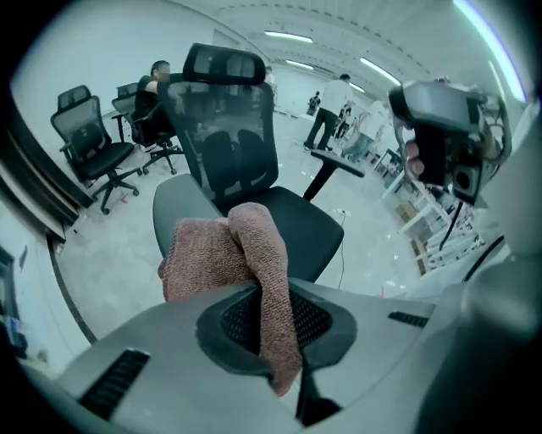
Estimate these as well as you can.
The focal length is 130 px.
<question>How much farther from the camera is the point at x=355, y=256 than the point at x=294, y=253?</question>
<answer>67.0 cm.</answer>
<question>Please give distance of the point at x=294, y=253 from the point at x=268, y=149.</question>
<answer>52.3 cm.</answer>
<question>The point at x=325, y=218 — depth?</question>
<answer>59.2 cm.</answer>
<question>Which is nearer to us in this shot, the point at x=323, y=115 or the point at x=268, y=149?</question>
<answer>The point at x=268, y=149.</answer>
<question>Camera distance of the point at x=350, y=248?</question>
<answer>116.4 cm.</answer>
